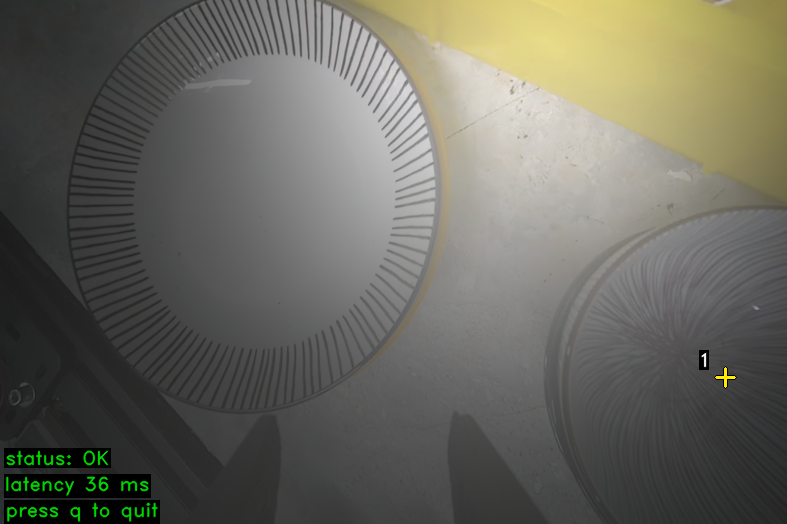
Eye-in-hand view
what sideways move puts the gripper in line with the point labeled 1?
right by 14.5 cm
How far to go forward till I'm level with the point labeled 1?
4.7 cm
